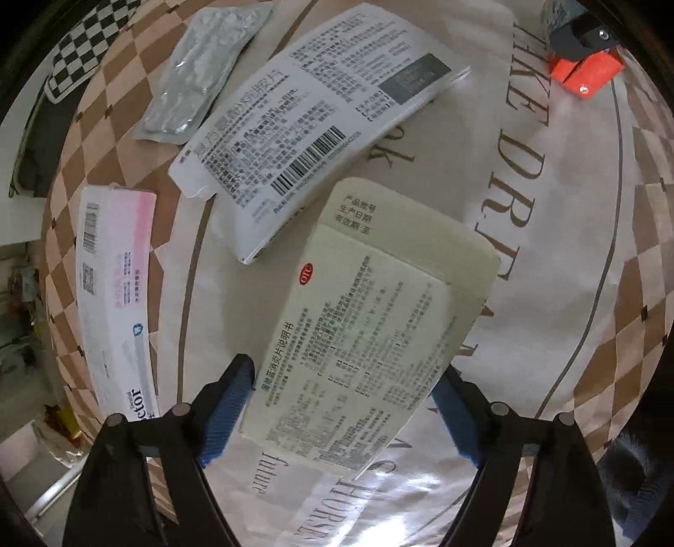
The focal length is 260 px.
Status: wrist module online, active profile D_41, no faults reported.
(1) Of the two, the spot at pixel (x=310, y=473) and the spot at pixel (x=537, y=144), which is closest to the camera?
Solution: the spot at pixel (x=537, y=144)
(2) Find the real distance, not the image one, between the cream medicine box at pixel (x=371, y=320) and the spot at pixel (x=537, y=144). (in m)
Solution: 0.120 meters
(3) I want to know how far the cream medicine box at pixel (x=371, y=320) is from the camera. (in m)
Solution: 0.078 meters
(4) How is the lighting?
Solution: It is fairly dim overall, with a bright glare on the shiny cloth near the bottom.
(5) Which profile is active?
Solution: D_41
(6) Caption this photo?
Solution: A gripper reaches around a medicine box on a table with other packages nearby.
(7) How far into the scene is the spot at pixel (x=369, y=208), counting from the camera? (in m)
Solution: 0.073 meters
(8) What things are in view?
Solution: Medicine boxes, a blister pack, a patterned tablecloth, black gripper jaws
